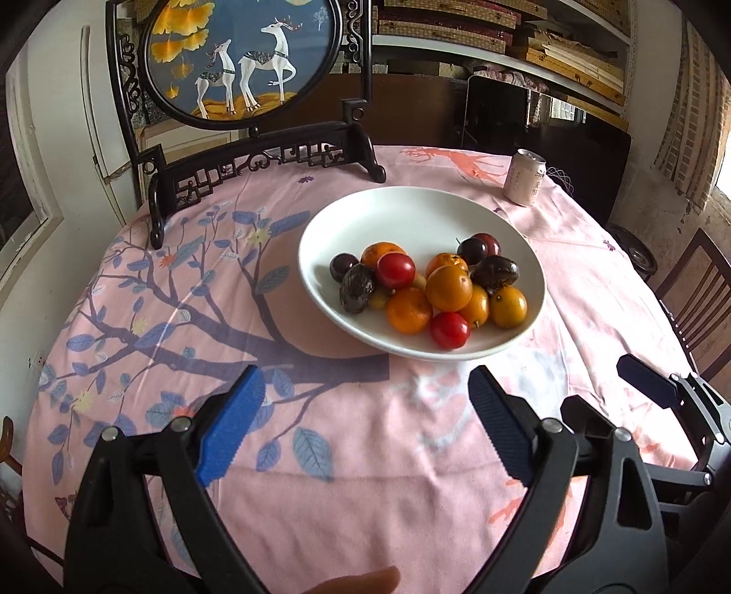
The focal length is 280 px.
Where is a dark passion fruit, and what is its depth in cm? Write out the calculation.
Position in the image: (359, 281)
Endpoints: (346, 311), (366, 266)
Span in pixels = sqrt((366 - 346)**2 + (311 - 266)**2) = 49 px
Physical span ~ 4.1 cm
Distance from the camera = focal length * physical span / span in pixels = 280 * 4.1 / 49 = 23.4 cm
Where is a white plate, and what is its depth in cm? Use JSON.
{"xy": [422, 219], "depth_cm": 35.4}
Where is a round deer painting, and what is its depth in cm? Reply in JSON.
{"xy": [265, 66], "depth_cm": 29.7}
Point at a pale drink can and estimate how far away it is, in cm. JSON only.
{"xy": [526, 172], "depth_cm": 37.8}
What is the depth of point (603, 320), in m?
0.247
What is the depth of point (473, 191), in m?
0.438
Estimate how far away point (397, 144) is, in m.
1.042
